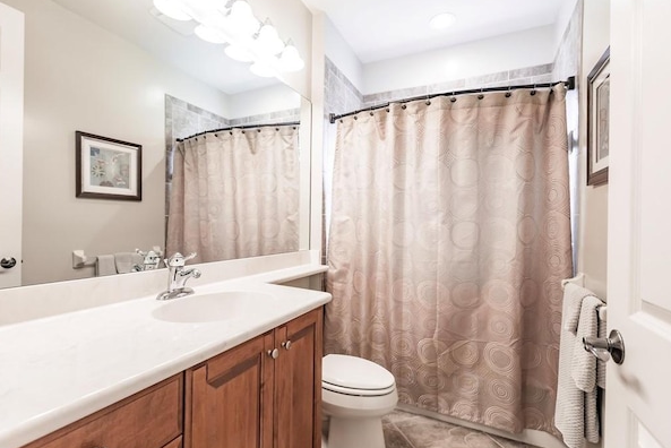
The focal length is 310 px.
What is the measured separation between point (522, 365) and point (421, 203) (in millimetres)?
1049

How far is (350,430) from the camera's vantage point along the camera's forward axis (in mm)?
1486

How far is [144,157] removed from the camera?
1.16 meters

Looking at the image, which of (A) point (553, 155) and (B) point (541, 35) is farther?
(B) point (541, 35)

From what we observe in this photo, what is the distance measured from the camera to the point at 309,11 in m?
2.06

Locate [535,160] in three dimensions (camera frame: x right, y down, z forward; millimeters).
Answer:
(1078, -343, 1651)

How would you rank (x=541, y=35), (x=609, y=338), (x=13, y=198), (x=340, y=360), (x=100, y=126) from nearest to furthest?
1. (x=609, y=338)
2. (x=13, y=198)
3. (x=100, y=126)
4. (x=340, y=360)
5. (x=541, y=35)

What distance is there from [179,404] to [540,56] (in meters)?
2.76

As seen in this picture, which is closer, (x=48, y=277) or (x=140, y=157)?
(x=48, y=277)

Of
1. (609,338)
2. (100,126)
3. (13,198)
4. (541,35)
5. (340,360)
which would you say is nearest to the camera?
(609,338)

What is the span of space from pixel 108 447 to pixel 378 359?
5.38 feet

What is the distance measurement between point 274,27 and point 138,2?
0.78m

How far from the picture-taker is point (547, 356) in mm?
1609

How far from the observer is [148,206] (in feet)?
3.85

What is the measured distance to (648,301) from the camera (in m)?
0.52

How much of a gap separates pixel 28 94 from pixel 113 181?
1.02 ft

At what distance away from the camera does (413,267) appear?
1.86m

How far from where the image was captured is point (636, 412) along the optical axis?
528 millimetres

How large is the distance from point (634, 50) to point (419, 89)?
2031mm

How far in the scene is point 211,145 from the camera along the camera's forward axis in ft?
4.73

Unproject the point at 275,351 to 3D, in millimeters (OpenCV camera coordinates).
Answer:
(-183, 390, 926)

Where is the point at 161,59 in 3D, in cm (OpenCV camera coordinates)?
(-70, -66, 123)

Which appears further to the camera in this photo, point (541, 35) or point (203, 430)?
point (541, 35)
